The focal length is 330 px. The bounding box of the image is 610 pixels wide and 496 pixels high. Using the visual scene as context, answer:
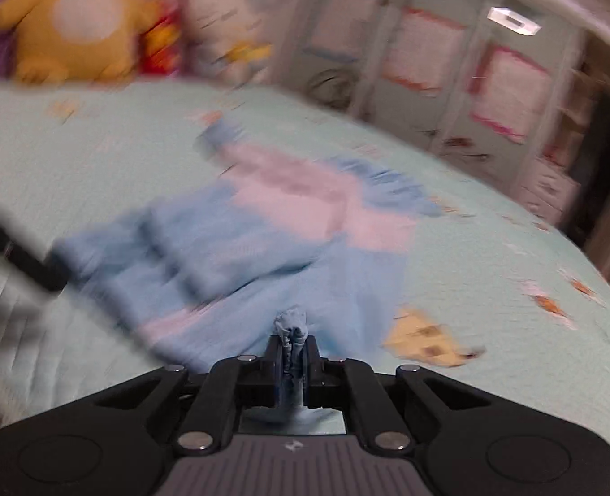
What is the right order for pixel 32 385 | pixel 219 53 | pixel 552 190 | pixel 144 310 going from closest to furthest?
pixel 32 385 → pixel 144 310 → pixel 219 53 → pixel 552 190

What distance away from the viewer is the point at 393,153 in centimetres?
108.0

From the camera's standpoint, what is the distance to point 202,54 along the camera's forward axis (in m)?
1.225

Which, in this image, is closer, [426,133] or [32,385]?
[32,385]

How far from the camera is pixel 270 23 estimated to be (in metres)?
1.985

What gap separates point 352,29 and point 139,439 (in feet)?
8.709

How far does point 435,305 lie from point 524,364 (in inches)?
5.02

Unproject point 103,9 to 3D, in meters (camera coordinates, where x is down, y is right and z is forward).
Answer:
(-0.683, -0.554, 0.632)

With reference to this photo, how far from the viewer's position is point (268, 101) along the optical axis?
46.64 inches

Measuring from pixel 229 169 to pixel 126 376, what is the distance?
0.371 meters

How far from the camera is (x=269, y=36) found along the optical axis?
81.64 inches

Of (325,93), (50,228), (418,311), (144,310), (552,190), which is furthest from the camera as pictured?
(325,93)

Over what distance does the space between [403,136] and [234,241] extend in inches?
89.11

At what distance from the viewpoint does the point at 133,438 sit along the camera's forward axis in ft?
0.166

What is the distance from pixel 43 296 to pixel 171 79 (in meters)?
1.238

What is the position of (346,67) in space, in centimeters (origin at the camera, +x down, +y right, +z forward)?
(-133.7, 31.3, 222.5)

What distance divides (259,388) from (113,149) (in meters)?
0.462

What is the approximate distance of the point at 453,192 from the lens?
90.2cm

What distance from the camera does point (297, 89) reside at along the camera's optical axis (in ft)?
7.952

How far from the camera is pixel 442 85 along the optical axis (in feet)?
6.590

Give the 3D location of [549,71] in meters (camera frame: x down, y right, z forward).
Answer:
(-1.236, 1.682, 1.609)

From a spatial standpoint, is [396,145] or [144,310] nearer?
[144,310]

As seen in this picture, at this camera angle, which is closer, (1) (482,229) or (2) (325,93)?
(1) (482,229)
